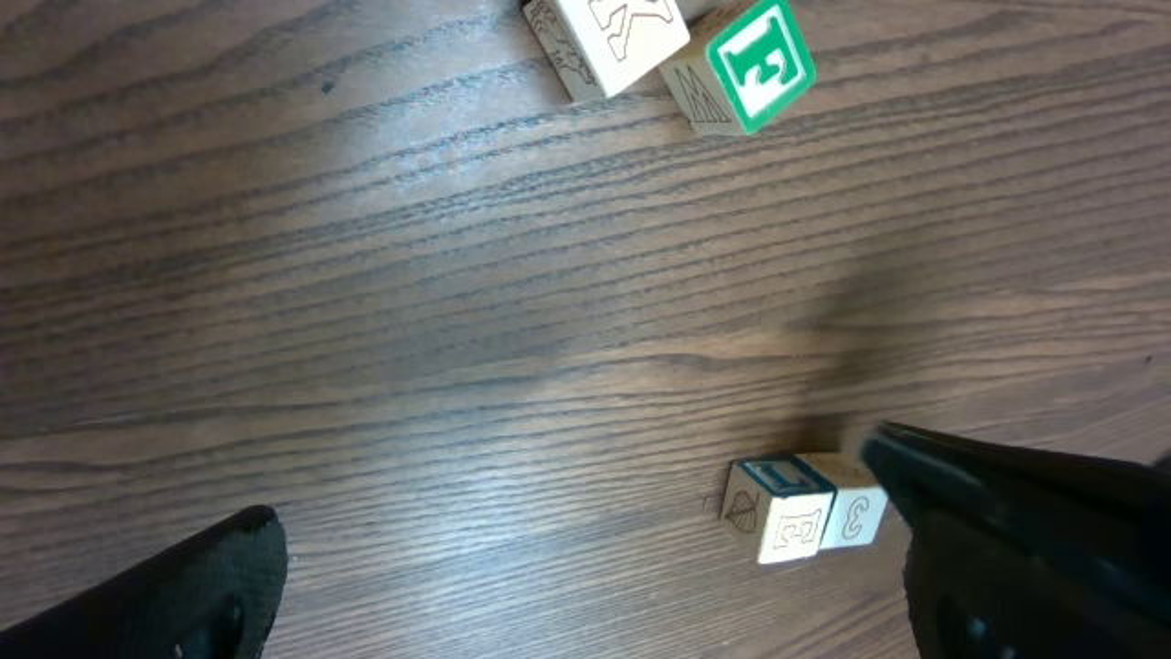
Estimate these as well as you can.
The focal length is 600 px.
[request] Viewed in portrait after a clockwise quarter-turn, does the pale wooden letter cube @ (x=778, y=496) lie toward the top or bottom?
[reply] bottom
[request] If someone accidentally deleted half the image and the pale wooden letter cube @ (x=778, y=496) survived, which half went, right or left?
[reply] left
